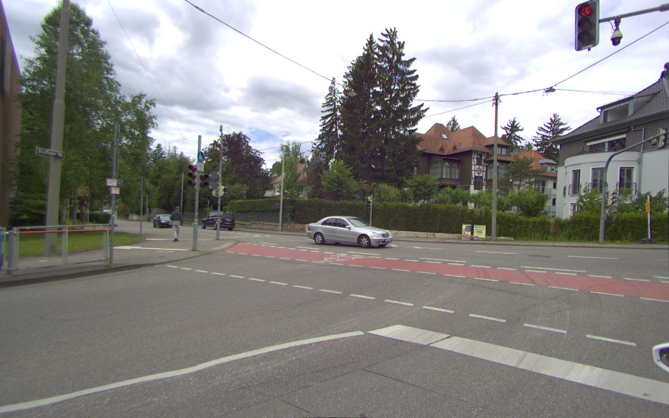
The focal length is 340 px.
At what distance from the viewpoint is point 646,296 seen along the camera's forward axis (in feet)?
20.3

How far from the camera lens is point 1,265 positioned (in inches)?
293

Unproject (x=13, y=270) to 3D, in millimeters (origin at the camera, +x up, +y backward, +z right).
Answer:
(-1325, -8052, -7607)

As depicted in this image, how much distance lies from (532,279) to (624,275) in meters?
2.69

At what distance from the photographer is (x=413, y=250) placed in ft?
43.4

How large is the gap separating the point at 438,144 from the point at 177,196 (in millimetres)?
45068

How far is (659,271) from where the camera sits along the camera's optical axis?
29.4 ft

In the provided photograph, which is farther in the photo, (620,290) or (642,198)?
(642,198)

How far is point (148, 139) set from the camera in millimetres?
21532

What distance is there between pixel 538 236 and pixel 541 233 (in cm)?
37

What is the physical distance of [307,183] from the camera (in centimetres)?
6975

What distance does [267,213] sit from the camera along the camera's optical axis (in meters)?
37.0

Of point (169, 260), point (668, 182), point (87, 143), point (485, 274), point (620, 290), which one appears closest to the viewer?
point (620, 290)

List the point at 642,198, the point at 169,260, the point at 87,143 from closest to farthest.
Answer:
the point at 169,260, the point at 87,143, the point at 642,198

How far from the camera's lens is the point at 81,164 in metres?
16.5

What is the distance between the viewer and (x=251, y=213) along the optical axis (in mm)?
39075

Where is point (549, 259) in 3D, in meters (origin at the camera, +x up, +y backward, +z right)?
(-1.52, -11.31, 7.00)

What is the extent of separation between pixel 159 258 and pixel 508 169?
144 ft

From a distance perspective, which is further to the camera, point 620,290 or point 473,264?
point 473,264

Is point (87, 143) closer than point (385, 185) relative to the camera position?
Yes

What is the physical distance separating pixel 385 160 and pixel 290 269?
33742mm

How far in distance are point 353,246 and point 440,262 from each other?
521cm

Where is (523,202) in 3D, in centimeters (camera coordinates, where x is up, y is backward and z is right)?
(92, -3625, 1974)
